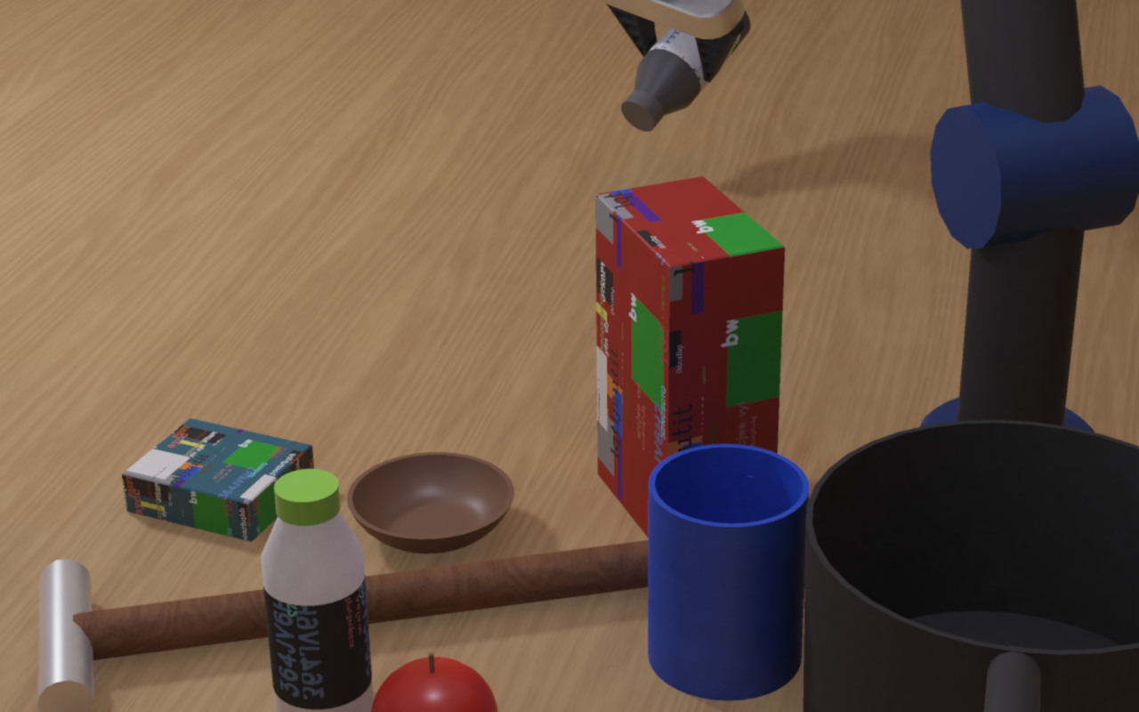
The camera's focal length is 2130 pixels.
**Who is nearer to the camera, pixel column 339, row 319 or the bowl seen at column 431, row 501?**
The bowl seen at column 431, row 501, it seems.

**depth from camera for the hammer seen at column 245, row 612
In centimetres, please.**
Maybe 108.7 cm.

**Could you work out the distance between the hammer seen at column 245, row 612 and the box seen at column 214, row 478 in centimetres?**
~13.1 cm

**Could you tell me how far apart the bowl seen at column 431, row 501 and pixel column 965, row 592 really are in centimetres?**
Somewhere around 30.7 cm.

**camera to the box seen at column 214, row 478 distance pls
In centimetres, please.**
I'd estimate 119.7 cm.

**Is the separation between pixel column 674, row 7 and the camera under 240 cm? (Y/N)**
Y

